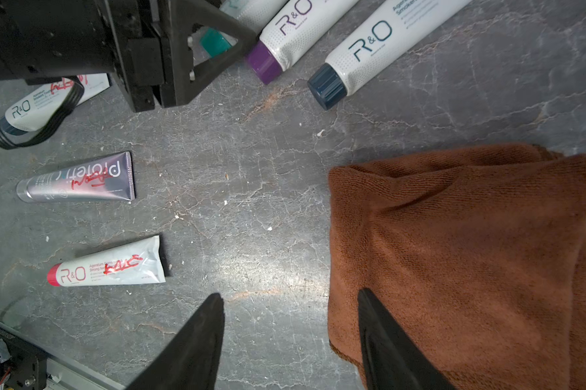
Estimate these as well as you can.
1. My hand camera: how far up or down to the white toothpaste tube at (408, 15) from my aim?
up by 118 mm
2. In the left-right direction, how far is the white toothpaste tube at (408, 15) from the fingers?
right by 80 mm
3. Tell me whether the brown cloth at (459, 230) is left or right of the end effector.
right
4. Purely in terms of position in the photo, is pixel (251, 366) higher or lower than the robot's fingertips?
lower
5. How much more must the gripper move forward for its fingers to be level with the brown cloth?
56 mm
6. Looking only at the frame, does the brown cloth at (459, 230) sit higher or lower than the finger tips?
higher
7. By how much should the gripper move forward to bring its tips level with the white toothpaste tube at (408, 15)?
121 mm
